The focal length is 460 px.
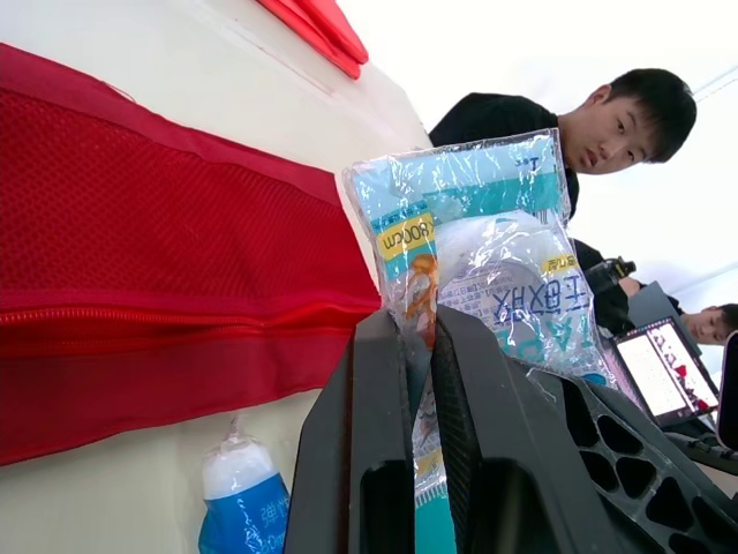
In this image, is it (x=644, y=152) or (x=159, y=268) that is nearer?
(x=159, y=268)

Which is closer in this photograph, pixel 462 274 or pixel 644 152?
pixel 462 274

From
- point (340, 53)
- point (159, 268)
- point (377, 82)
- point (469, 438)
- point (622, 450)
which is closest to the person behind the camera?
point (469, 438)

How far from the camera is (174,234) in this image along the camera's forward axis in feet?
0.687

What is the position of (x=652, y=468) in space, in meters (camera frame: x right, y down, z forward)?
(0.058, 0.039, 0.093)

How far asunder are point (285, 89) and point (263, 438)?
342mm

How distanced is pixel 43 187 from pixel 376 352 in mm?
166

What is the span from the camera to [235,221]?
0.251 metres

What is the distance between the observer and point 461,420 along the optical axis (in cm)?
6.4

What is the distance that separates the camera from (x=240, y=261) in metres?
0.236

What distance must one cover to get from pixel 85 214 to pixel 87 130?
4.6 centimetres

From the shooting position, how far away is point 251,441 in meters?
0.176

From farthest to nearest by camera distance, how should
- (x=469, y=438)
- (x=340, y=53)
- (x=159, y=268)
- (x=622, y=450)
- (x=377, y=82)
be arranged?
(x=377, y=82), (x=340, y=53), (x=159, y=268), (x=622, y=450), (x=469, y=438)

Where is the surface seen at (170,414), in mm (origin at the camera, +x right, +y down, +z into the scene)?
(-76, 51, 170)

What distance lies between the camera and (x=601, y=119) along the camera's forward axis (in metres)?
0.993

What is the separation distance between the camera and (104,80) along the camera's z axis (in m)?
0.236

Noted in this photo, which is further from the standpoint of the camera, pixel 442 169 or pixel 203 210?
pixel 203 210

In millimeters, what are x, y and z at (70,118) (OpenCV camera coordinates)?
(-131, -71, 195)

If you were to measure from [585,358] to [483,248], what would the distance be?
0.036 metres

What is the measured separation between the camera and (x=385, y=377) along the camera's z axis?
7.0 cm

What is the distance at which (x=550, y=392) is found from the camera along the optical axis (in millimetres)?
101

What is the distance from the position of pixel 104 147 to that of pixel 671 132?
113.5cm

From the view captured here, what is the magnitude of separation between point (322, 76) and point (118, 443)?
0.468 meters
